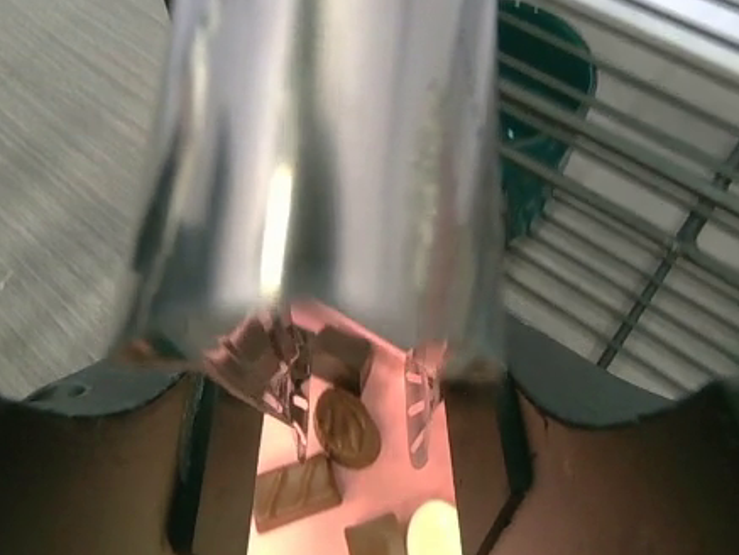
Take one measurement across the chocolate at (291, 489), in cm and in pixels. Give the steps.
Actual size: about 2.1 cm
Edges: (284, 468), (301, 519)
Size in pixels = sqrt((301 - 284)^2 + (519 - 468)^2) = 54 px
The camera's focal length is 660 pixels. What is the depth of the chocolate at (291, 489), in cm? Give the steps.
Depth = focal length * actual size / size in pixels = 660 * 2.1 / 54 = 25.7 cm
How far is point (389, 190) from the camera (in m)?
0.067
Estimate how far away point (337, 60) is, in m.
0.068
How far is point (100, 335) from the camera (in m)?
0.318
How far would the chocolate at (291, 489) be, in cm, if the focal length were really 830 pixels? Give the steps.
Depth = focal length * actual size / size in pixels = 830 * 2.1 / 54 = 32.3 cm
